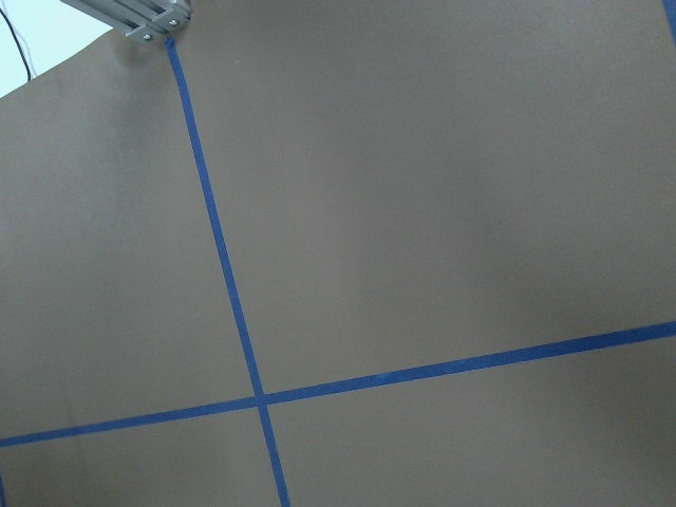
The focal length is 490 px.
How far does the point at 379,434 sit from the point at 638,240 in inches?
9.94

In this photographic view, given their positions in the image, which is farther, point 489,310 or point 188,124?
point 188,124

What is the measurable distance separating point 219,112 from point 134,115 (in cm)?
10.4

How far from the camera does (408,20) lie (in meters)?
0.397

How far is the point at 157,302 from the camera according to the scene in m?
0.499

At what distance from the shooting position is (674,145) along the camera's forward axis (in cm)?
33.3

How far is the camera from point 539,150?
1.197ft

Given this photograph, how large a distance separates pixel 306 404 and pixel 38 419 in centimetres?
35.2

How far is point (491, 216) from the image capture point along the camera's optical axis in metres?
0.379

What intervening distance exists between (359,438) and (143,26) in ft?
1.420

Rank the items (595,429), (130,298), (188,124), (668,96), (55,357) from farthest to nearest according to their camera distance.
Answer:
1. (55,357)
2. (130,298)
3. (188,124)
4. (595,429)
5. (668,96)

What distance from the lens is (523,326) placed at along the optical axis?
1.223ft

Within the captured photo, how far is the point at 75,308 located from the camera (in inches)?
21.33

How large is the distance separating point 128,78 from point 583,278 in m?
0.468

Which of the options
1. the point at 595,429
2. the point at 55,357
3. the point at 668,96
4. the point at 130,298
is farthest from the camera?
the point at 55,357

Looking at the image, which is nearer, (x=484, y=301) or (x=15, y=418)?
(x=484, y=301)

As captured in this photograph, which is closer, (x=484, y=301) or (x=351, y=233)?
(x=484, y=301)

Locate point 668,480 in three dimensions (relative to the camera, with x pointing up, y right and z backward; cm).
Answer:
(-16.1, 23.2, -34.1)

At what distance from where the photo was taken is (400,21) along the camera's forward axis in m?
0.400

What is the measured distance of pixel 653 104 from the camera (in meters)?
0.337

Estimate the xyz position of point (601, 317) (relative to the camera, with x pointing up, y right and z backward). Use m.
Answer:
(-0.048, 0.191, -0.353)

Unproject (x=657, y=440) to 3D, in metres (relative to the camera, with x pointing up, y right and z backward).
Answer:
(-0.134, 0.226, -0.342)

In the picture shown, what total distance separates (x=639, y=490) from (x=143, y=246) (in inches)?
18.91
